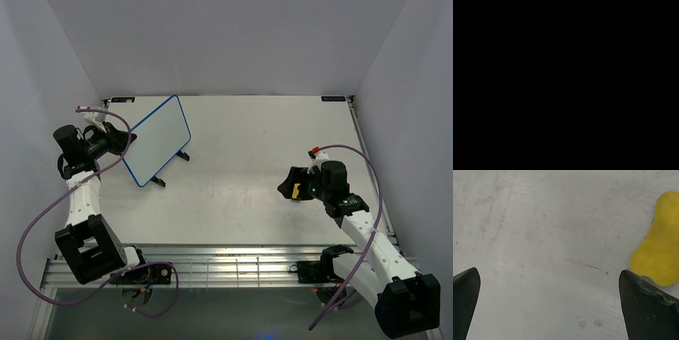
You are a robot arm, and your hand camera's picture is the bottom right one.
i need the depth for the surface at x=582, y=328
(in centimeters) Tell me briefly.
The z-distance from the camera to the surface at x=582, y=328 is 25.4 cm.
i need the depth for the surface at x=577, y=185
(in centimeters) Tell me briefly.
The z-distance from the camera to the surface at x=577, y=185 is 25.1 cm.
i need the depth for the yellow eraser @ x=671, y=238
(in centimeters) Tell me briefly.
The z-distance from the camera to the yellow eraser @ x=671, y=238 is 20.3 cm.
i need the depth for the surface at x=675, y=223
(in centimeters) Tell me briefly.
The z-distance from the camera to the surface at x=675, y=223 is 20.2 cm.
